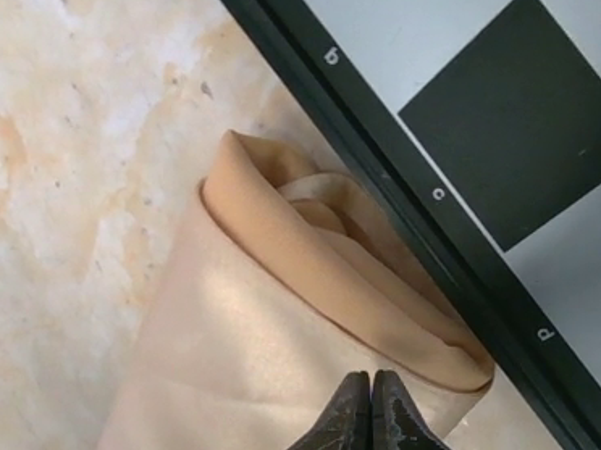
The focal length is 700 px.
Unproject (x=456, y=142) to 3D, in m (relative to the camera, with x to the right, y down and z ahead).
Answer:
(0.031, -0.016, 0.135)

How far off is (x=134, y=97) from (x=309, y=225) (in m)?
0.08

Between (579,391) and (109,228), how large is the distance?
155 millimetres

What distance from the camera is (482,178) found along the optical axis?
0.441 ft

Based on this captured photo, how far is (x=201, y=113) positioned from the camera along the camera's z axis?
19.8 cm

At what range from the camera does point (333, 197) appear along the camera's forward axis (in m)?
0.17

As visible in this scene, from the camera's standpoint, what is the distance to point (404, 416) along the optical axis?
10.9 centimetres

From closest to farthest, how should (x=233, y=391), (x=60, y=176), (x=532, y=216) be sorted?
(x=532, y=216), (x=233, y=391), (x=60, y=176)

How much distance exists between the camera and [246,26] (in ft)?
0.51

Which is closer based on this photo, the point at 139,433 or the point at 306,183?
the point at 306,183

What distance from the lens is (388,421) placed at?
107 mm

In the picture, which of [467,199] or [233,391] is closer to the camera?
[467,199]

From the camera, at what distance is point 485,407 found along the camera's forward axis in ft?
0.56

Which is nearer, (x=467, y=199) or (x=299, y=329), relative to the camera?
(x=467, y=199)

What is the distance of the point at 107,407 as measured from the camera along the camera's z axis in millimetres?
260

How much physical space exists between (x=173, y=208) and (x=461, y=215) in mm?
102

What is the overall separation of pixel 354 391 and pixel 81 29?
143mm

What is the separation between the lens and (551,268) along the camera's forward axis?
0.428 ft

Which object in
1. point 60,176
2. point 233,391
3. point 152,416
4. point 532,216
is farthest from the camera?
point 60,176

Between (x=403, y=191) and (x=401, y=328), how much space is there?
31 mm

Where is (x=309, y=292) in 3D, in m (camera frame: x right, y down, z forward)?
(0.002, 0.016, 0.158)

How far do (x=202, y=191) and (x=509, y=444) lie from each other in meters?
0.10

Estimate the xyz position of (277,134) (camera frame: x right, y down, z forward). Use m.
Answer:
(-0.005, -0.023, 0.185)
